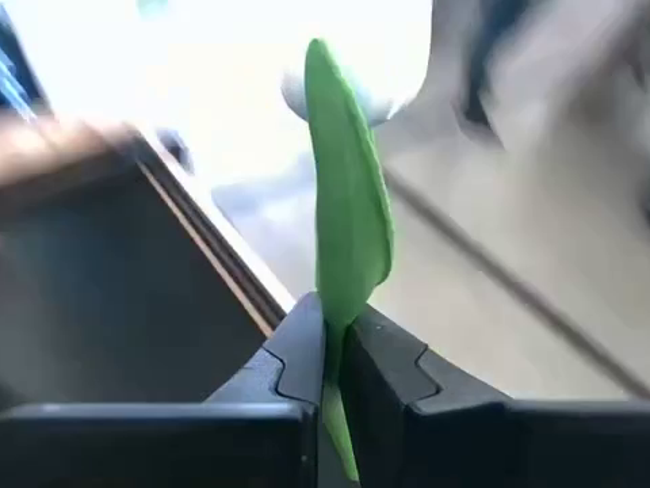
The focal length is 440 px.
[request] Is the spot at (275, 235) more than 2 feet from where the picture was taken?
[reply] yep
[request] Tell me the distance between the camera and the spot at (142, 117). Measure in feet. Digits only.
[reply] 2.2
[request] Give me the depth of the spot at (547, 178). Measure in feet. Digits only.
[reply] 7.3
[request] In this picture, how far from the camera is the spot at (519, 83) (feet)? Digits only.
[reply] 8.5
